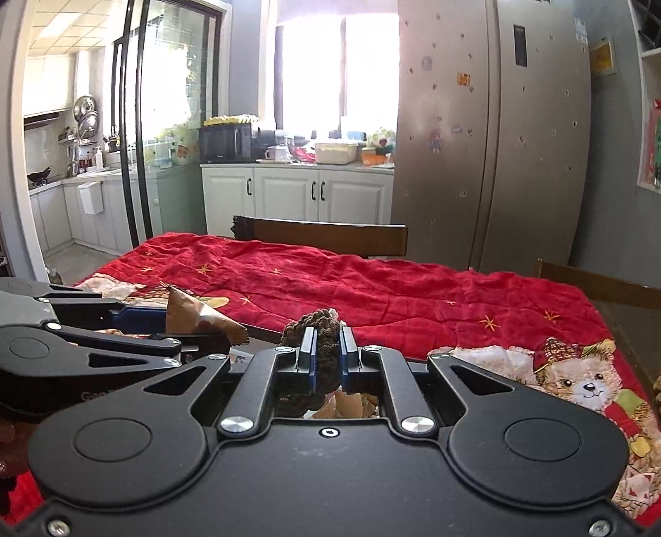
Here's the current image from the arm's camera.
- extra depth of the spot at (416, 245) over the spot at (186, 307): 1209 mm
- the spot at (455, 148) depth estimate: 1165 mm
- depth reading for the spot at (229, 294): 455 mm
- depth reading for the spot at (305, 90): 2075 mm
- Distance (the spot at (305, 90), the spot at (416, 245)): 1521 mm
